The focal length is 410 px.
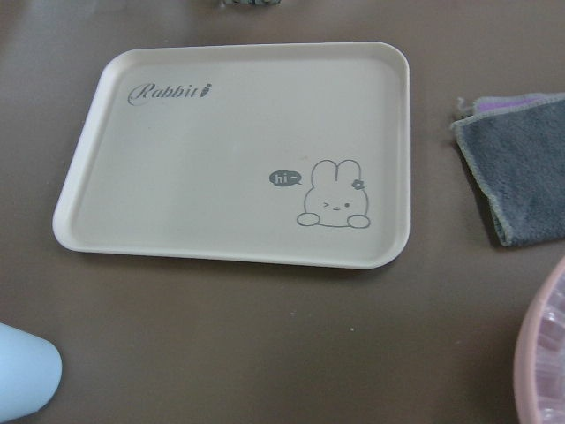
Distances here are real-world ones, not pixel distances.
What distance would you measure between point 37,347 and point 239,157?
0.22 meters

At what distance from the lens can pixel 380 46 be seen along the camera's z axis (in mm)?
389

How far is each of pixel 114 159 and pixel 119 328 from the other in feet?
0.53

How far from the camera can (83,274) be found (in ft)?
1.16

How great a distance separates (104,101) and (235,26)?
158 mm

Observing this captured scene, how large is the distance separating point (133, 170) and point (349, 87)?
0.717 ft

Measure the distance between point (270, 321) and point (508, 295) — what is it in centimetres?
17.6

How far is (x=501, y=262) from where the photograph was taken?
1.006 ft

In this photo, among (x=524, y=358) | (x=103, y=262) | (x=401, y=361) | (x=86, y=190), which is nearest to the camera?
(x=524, y=358)

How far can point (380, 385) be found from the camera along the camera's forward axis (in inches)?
11.31

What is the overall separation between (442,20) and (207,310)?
352mm

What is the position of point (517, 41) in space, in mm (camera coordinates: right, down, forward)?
(219, -158, 380)

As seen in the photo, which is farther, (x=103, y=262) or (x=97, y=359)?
(x=103, y=262)

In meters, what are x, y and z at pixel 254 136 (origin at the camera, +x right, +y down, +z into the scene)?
(-0.027, -0.069, 0.381)

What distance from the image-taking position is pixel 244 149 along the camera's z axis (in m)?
0.38

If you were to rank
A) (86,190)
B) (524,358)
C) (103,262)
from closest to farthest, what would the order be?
1. (524,358)
2. (103,262)
3. (86,190)

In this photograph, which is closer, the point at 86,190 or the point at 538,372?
the point at 538,372

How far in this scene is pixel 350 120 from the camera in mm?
373

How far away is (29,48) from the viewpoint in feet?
1.56

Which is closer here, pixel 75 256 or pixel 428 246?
pixel 428 246

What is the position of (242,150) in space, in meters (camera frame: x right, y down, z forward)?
(-0.038, -0.056, 0.377)

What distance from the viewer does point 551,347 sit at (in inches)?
8.89

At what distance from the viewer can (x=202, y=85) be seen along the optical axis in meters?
0.41
